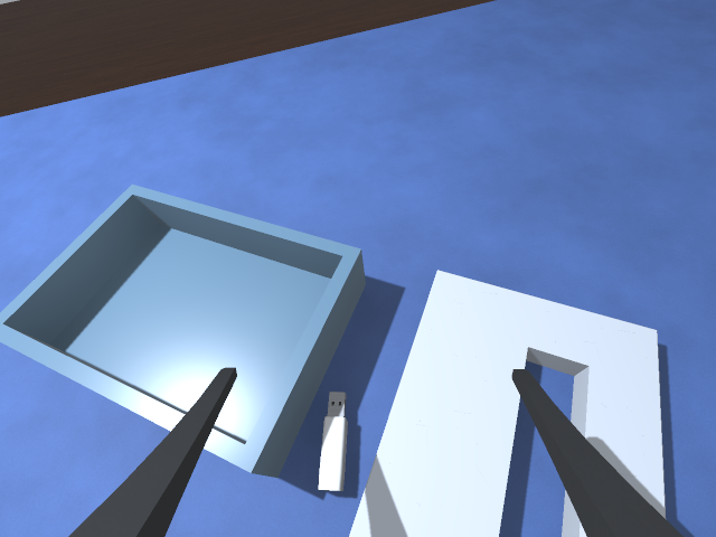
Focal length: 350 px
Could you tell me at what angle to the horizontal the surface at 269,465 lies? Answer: approx. 90 deg
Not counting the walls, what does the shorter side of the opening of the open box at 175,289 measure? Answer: approx. 97 mm
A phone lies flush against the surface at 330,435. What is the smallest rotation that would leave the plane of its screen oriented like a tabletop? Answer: approx. 1 deg
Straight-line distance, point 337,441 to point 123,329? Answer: approx. 144 mm
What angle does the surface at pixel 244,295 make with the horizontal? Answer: approx. 0 deg
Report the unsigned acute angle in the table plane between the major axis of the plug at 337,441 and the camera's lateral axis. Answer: approx. 87 deg
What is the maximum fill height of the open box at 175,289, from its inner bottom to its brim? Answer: approx. 30 mm
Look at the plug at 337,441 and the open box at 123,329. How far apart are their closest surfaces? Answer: approx. 9 mm
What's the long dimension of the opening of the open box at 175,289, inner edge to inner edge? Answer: approx. 151 mm
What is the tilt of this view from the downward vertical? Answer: approx. 34 deg
